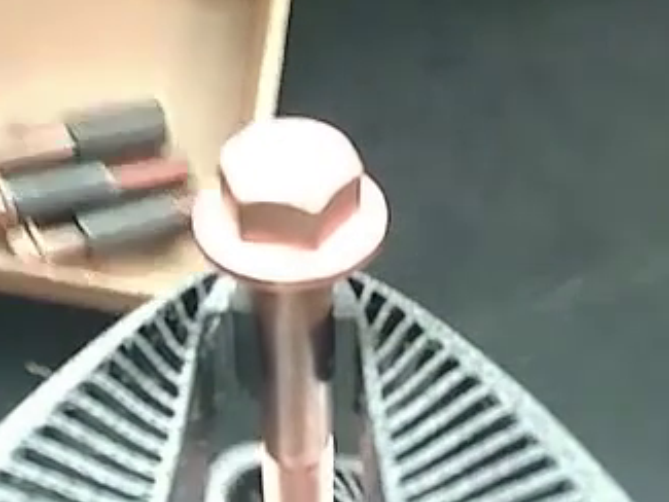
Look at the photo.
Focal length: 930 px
What's the z-distance of point 112,157 from the camera? Give it in inches. Tell me briefly. -> About 13.5 inches from the camera.
Could you estimate how far point 1,280 is from the camera? Give it in inches. Tell me briefly. -> 12.2 inches, roughly.
Has point 659,284 got more than 8 inches of space between it and the camera? -> Yes
Of the two, point 482,439 and point 342,70, which is closest to the camera? Answer in a sentence. -> That's point 482,439.
What is the true 3D distance from point 171,182 to point 342,70? Give it in inches. Tell me briefly. -> About 3.8 inches, straight-line.
Give me the depth of point 233,114. Give it in inches. Tell me briefly. -> Roughly 14.6 inches.
